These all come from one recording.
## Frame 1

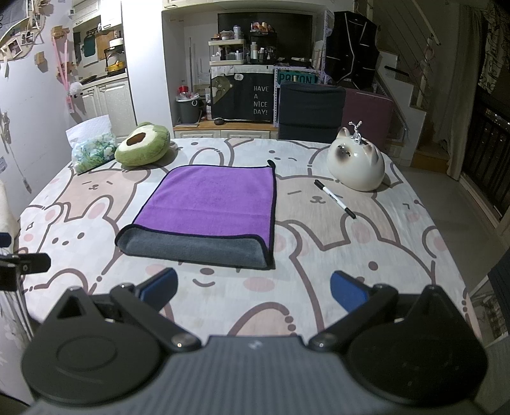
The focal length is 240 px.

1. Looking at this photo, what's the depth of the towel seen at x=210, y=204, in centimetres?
49.9 cm
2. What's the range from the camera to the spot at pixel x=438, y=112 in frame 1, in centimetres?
204.4 cm
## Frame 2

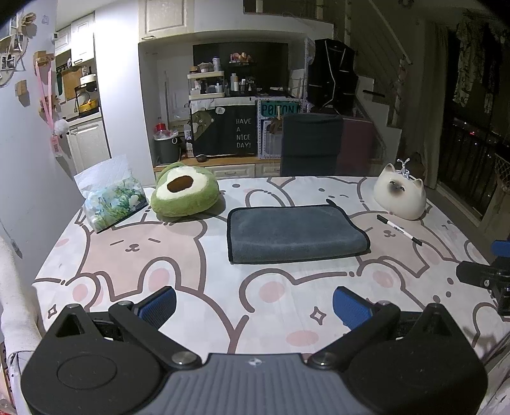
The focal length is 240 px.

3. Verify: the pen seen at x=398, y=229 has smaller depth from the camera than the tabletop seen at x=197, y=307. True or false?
false
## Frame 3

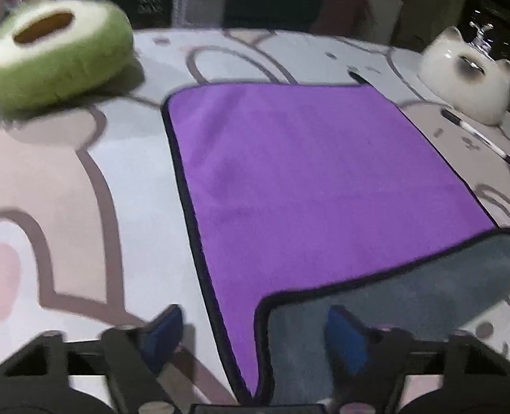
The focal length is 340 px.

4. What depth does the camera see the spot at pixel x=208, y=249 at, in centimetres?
20.5 cm
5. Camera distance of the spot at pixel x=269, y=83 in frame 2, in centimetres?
206.3 cm
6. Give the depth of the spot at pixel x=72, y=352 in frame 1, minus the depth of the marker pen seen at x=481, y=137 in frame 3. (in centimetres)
-37.0 cm
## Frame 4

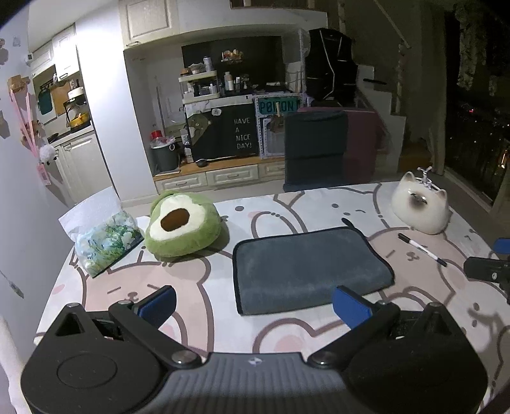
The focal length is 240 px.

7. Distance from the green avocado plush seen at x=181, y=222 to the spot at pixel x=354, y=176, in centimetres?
203.6 cm
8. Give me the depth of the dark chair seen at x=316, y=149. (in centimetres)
121.7 cm
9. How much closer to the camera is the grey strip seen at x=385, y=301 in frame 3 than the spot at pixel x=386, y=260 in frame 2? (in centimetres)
26.2 cm
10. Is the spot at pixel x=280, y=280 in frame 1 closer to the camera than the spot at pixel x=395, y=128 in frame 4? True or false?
true
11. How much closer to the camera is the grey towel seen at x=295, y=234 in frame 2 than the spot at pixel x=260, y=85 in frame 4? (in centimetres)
147.5 cm
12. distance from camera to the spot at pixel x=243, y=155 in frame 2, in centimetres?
220.6 cm
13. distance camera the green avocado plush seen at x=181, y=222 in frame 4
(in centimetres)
46.7 cm
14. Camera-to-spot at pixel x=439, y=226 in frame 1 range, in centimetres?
151.4 cm
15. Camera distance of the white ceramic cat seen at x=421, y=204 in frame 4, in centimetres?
47.4 cm
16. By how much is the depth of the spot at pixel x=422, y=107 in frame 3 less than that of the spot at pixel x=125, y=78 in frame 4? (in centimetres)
97.1 cm
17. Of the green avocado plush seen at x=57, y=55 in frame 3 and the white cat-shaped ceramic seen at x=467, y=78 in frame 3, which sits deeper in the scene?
the white cat-shaped ceramic
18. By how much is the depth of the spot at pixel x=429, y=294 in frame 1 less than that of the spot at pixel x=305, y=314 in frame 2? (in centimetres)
29.4 cm
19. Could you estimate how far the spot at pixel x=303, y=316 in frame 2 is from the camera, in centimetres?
36.1 cm
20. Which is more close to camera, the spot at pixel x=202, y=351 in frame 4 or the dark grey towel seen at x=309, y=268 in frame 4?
the spot at pixel x=202, y=351 in frame 4
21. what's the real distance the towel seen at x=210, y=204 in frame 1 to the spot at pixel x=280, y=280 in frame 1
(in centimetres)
22.8 cm
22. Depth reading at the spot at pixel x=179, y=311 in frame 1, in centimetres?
32.2 cm
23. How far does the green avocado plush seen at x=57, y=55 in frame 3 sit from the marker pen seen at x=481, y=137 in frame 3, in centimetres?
53.0 cm
